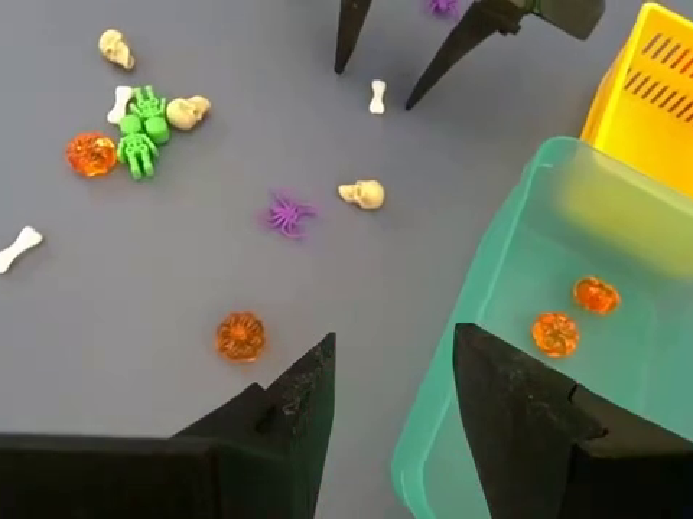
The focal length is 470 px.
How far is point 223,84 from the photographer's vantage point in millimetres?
282

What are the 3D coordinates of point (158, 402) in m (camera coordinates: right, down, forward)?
(-0.084, 0.064, 0.205)

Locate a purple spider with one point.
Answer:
(289, 216)

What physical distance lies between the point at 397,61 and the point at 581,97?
0.138m

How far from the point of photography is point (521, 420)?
0.070 metres

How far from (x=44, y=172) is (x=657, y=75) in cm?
39.1

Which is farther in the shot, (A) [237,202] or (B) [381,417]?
(A) [237,202]

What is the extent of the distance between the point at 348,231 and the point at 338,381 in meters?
0.082

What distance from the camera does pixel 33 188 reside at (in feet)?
0.764

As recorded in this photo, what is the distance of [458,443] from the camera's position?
223mm

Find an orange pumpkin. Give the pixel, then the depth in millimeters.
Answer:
(240,336), 216 millimeters

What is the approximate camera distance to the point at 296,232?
0.251 meters

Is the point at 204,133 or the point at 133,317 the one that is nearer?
the point at 133,317

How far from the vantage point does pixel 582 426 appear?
0.198 ft

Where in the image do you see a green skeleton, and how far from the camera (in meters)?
[140, 137], 0.245 meters

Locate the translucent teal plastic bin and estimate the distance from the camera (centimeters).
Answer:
(683,346), 25.4 centimeters

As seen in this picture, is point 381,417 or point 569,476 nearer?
point 569,476

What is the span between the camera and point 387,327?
0.240 m

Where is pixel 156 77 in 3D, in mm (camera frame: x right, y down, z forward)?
(-112, -108, 275)

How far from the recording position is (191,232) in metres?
0.240

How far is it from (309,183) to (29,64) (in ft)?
0.568
